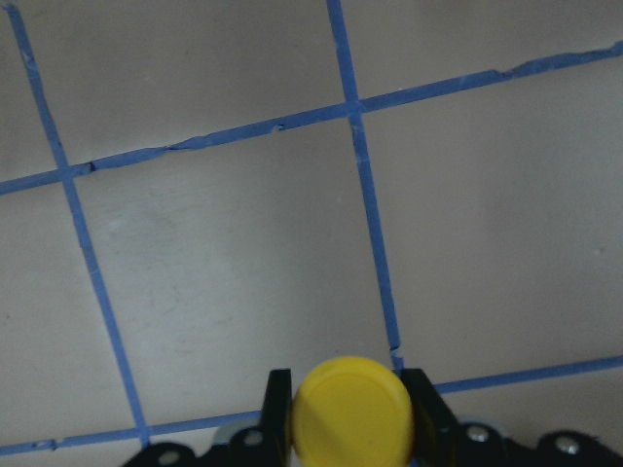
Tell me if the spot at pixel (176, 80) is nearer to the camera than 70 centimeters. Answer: Yes
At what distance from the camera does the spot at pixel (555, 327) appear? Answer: 36.6 centimeters
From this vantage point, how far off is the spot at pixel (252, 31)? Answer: 33.4 centimeters
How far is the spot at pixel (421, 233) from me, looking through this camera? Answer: 35.7 centimeters
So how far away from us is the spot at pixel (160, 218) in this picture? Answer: 37.1 centimeters
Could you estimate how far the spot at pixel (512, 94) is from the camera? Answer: 33.0 centimeters
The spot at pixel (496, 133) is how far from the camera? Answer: 33.7 centimeters
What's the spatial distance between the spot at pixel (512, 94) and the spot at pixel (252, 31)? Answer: 19.6 centimeters
